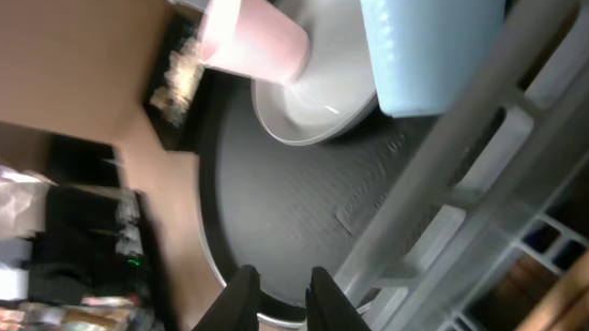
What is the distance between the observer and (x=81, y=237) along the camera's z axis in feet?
1.536

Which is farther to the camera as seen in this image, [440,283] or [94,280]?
[94,280]

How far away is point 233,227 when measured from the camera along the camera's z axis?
0.380m

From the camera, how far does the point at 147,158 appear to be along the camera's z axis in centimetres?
67.5

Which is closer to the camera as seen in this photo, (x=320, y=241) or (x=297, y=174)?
(x=320, y=241)

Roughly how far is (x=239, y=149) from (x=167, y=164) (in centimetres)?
23.3

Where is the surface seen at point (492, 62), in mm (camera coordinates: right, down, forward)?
(58, -30, 103)

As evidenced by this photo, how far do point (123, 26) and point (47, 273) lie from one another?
23.82 inches

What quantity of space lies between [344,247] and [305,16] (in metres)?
0.233

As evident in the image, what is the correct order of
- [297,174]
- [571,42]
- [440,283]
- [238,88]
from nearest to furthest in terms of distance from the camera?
[571,42]
[440,283]
[297,174]
[238,88]

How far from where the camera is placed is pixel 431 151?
0.113 metres

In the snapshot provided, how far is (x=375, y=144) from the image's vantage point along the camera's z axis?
0.840 ft

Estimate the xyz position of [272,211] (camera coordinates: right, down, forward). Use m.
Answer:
(-0.021, 0.044, 0.334)

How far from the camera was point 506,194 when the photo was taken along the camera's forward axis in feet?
0.440

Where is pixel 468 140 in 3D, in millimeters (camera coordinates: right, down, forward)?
(53, -8, 108)

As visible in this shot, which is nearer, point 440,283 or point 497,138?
point 497,138

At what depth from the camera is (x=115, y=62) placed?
2.709 feet

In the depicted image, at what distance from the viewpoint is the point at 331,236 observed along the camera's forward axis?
27.2 centimetres

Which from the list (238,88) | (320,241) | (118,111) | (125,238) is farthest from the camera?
(118,111)

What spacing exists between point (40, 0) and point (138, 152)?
0.378 meters

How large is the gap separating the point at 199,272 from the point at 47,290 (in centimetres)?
19.1

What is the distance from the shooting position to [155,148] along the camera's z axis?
64.6 cm

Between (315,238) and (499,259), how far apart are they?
0.144 metres
